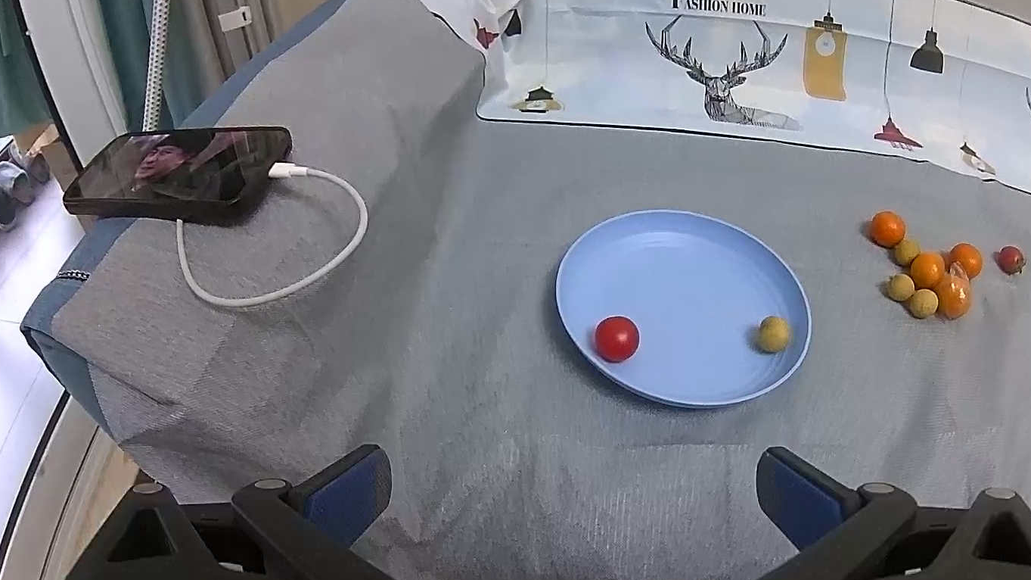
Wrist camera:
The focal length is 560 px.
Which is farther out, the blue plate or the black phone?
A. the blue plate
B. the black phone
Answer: A
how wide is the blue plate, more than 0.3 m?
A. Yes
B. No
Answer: B
